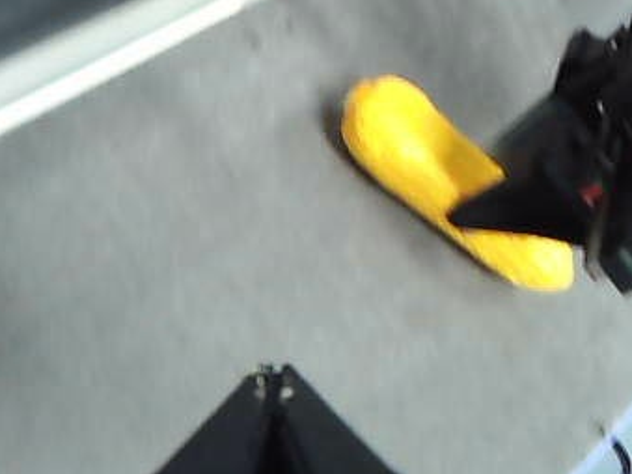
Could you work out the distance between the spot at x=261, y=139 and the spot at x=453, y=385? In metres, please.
Estimated: 0.148 m.

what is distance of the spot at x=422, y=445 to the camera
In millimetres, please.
It's 381 mm away.

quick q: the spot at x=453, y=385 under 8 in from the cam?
No

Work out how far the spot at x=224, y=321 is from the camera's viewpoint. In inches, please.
14.4 in or so.

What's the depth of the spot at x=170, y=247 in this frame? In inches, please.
Looks like 14.5 in.

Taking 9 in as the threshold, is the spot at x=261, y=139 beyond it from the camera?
Yes

